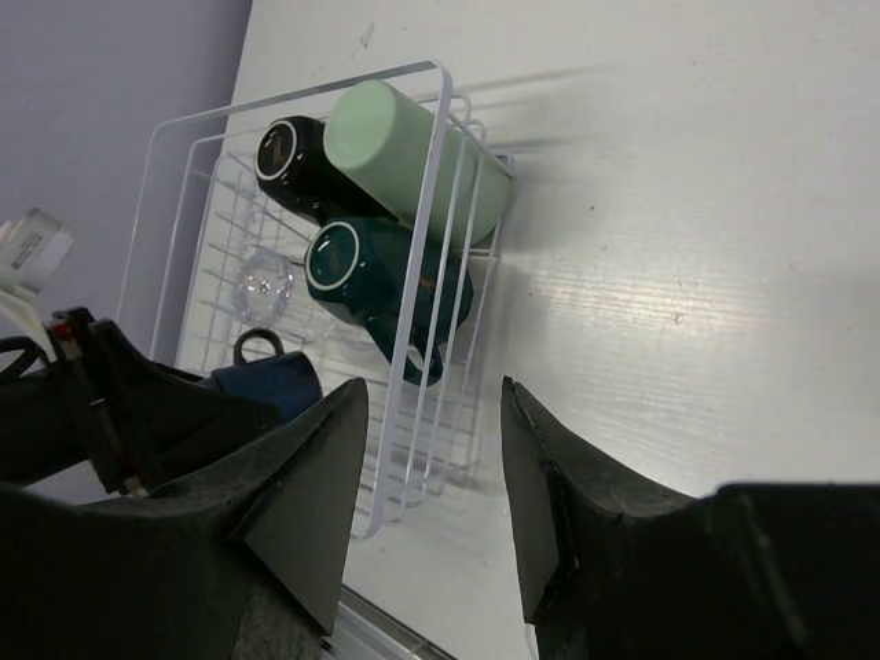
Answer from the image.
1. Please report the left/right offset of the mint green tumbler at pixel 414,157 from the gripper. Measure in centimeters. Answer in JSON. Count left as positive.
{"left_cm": 2}
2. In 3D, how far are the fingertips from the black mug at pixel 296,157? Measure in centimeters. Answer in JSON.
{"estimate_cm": 30}
